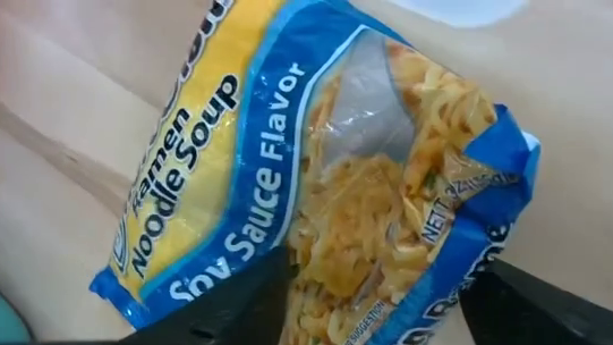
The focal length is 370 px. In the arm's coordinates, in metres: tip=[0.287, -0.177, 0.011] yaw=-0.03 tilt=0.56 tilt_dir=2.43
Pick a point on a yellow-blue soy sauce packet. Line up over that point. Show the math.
Yellow-blue soy sauce packet: at (328, 193)
Spot straight below the gripper: (382, 264)
Error right in the picture: about -0.008 m
Error up in the picture: about 0.021 m
Picture right, in the arm's axes = (cos(yaw), sin(yaw)) = (cos(-0.03), sin(-0.03)) = (1.000, -0.030)
Picture up, in the arm's axes = (-sin(yaw), cos(yaw)) = (0.030, 1.000)
Move = error right * picture right + error up * picture up = -0.008 * (1.000, -0.030) + 0.021 * (0.030, 1.000) = (-0.007, 0.021) m
Goal = tip + move = (0.287, -0.177) + (-0.007, 0.021) = (0.280, -0.156) m
Distance to move = sqrt((-0.007)^2 + 0.021^2) = 0.022 m
Lined up before moving (within 0.02 m)? 0.022 >= 0.02, so no
